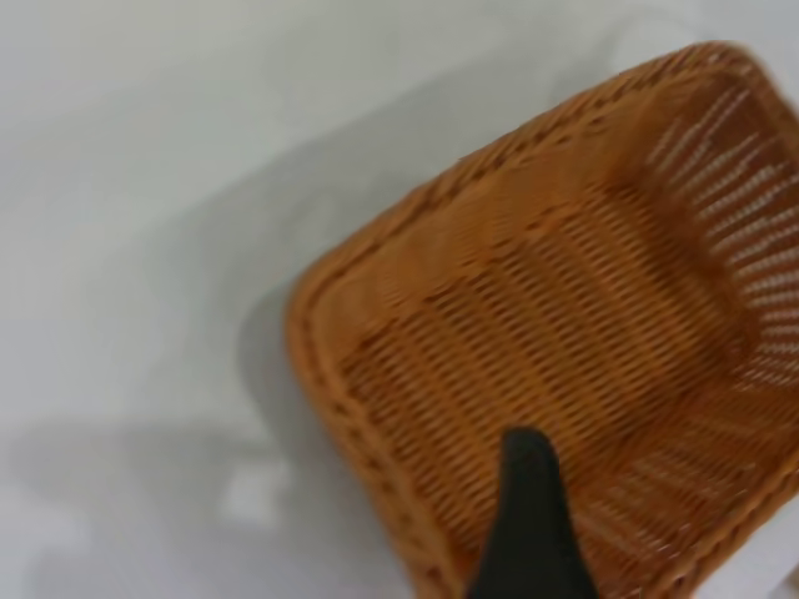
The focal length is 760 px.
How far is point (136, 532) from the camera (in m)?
0.350
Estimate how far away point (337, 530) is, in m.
0.377
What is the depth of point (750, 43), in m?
0.516
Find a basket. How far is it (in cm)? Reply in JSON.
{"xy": [562, 338], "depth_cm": 41.7}
